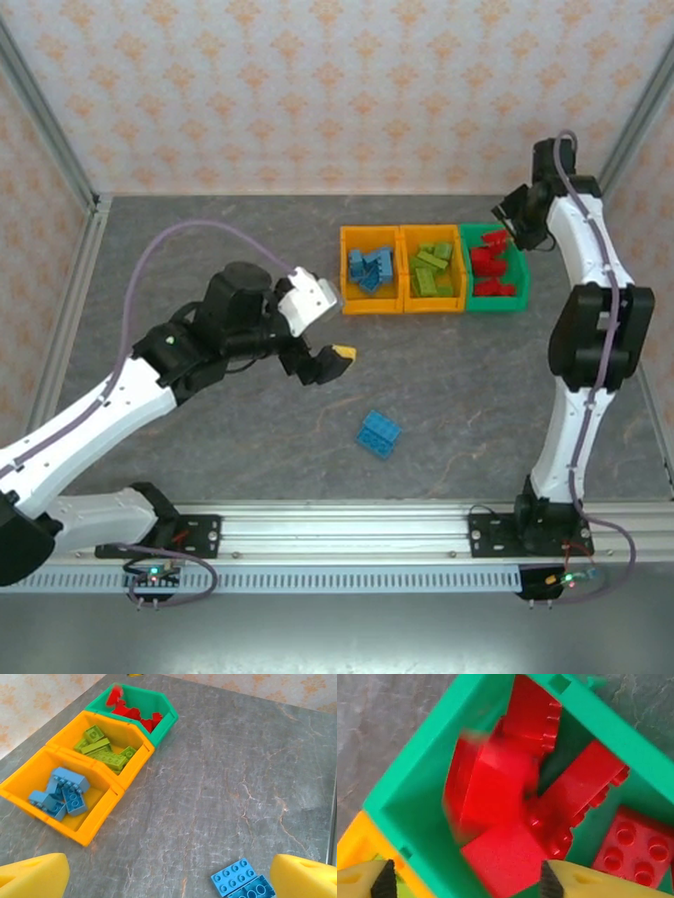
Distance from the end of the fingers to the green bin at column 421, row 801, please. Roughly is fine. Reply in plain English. The green bin at column 421, row 801 is 111 millimeters away.
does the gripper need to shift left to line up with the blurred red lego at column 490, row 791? nope
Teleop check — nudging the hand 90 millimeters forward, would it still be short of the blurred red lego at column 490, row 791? nope
